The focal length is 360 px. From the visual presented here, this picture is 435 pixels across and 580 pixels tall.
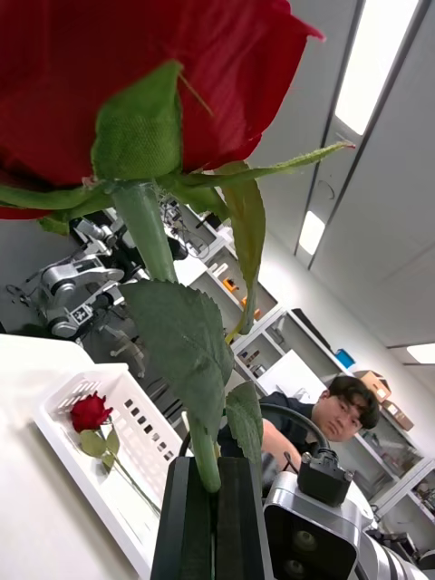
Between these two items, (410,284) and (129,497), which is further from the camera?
(410,284)

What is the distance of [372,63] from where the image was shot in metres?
2.11

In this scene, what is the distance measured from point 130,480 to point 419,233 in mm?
3212

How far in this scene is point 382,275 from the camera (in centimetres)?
419.1

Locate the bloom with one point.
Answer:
(91,63)

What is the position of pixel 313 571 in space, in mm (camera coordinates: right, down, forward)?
(43, 124, 154)

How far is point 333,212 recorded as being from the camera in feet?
13.27

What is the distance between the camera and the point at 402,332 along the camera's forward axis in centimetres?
490.2

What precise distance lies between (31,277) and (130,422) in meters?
2.97

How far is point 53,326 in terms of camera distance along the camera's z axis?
7.311 ft

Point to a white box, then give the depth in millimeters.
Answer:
(136,435), 813 millimeters

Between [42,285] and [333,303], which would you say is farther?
[333,303]

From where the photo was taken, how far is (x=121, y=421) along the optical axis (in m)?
0.82

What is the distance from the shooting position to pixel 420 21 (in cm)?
177.8

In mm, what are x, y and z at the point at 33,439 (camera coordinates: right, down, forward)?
(-303, 250, 587)

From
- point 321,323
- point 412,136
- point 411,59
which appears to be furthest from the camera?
point 321,323

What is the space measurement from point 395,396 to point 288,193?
3.53 meters

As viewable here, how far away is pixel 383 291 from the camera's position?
14.644 feet

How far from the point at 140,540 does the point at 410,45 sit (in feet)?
8.09
